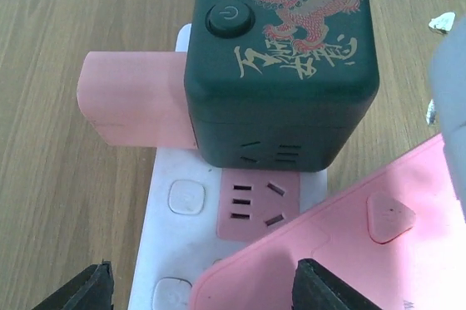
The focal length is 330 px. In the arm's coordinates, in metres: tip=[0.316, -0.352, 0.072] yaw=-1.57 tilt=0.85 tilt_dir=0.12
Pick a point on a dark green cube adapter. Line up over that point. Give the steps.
Dark green cube adapter: pixel (281, 72)
Going straight down, the gripper lands at: (203, 284)
Error right in the picture ≈ 0.026 m
Error up in the picture ≈ 0.055 m
Picture right, in the arm's axes = (cos(yaw), sin(yaw)) = (cos(-1.57), sin(-1.57)) = (0.001, -1.000)
Picture up, in the arm's axes = (-sin(yaw), cos(yaw)) = (1.000, 0.001)
Move = error right × picture right + error up × picture up = 0.026 × (0.001, -1.000) + 0.055 × (1.000, 0.001) = (0.055, -0.026) m
Target = tip + move = (0.316, -0.352) + (0.055, -0.026) = (0.371, -0.378) m
Distance to move = √(0.055² + (-0.026)²) = 0.061 m
Lined up before the move (within 0.02 m)? 0.061 ≥ 0.02, so no
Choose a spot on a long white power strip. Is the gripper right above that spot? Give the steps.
Long white power strip: pixel (181, 244)
Going straight down, the gripper lands at: (203, 284)
Error right in the picture ≈ -0.013 m
Error up in the picture ≈ 0.018 m
Picture right, in the arm's axes = (cos(yaw), sin(yaw)) = (cos(-1.57), sin(-1.57)) = (0.001, -1.000)
Picture up, in the arm's axes = (-sin(yaw), cos(yaw)) = (1.000, 0.001)
Move = error right × picture right + error up × picture up = -0.013 × (0.001, -1.000) + 0.018 × (1.000, 0.001) = (0.018, 0.013) m
Target = tip + move = (0.316, -0.352) + (0.018, 0.013) = (0.334, -0.339) m
Distance to move = √(0.018² + 0.013²) = 0.022 m
Lined up (within 0.02 m)? 0.022 ≥ 0.02, so no
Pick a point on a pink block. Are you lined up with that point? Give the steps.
Pink block: pixel (131, 99)
Going straight down, the gripper lands at: (203, 284)
Error right in the picture ≈ -0.024 m
Error up in the picture ≈ 0.063 m
Picture right, in the arm's axes = (cos(yaw), sin(yaw)) = (cos(-1.57), sin(-1.57)) = (0.001, -1.000)
Picture up, in the arm's axes = (-sin(yaw), cos(yaw)) = (1.000, 0.001)
Move = error right × picture right + error up × picture up = -0.024 × (0.001, -1.000) + 0.063 × (1.000, 0.001) = (0.063, 0.024) m
Target = tip + move = (0.316, -0.352) + (0.063, 0.024) = (0.379, -0.328) m
Distance to move = √(0.063² + 0.024²) = 0.067 m
Lined up (within 0.02 m)? 0.067 ≥ 0.02, so no
